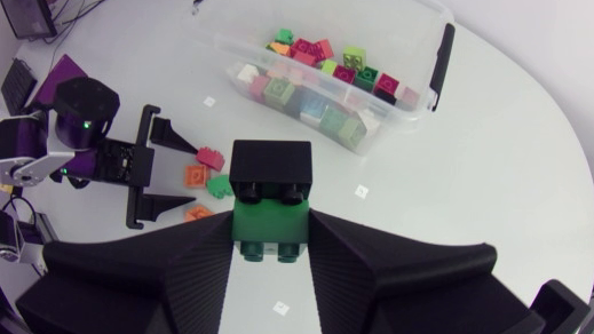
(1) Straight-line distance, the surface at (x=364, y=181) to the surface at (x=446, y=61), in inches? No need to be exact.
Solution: 8
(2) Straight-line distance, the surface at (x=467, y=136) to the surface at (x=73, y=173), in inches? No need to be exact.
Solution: 22
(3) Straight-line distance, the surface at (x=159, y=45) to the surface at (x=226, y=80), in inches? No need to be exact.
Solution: 8
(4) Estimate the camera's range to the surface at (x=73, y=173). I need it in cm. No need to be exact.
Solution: 21
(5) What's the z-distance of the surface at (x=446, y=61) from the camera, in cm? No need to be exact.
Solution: 20
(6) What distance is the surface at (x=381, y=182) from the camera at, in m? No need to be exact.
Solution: 0.36
